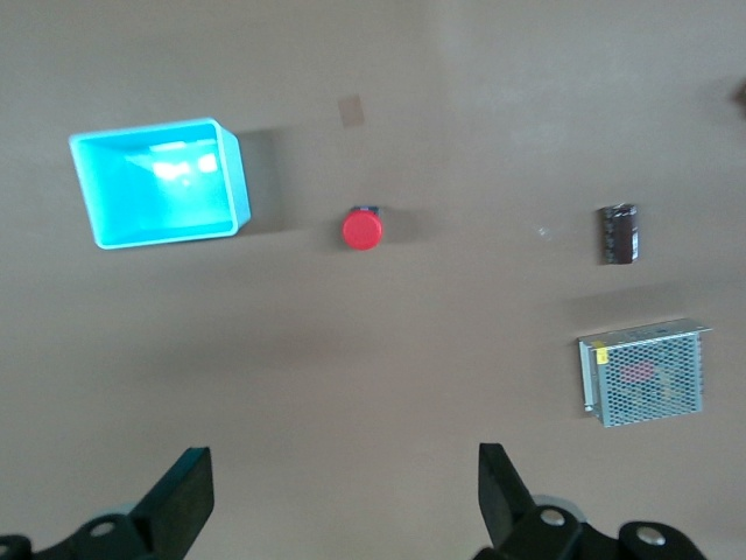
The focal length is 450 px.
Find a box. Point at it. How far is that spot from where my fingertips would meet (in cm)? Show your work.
Where the fingertips would meet: at (348, 456), depth ≈ 16.4 cm
Box: at (159, 183), depth ≈ 50.1 cm
Forward = object depth − fingertip depth = 50.1 − 16.4 = 33.7 cm
Right of the fingertips ≈ -23.2 cm
Down from the fingertips ≈ -17.5 cm
Straight-line distance = √(forward² + right² + down²) = √(33.7² + (-23.2)² + (-17.5)²) = 44.5 cm
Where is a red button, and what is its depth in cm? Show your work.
Pixel: (361, 226)
Opposite edges: (342, 230), (382, 230)
Size in the image = 382 − 342 = 40 px
Physical size ≈ 3.9 cm
Depth = focal length × physical size ÷ size in the image = 450 × 3.9 ÷ 40 = 43.9 cm
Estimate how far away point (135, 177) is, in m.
0.499
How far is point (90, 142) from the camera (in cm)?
43.6
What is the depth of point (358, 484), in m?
0.584
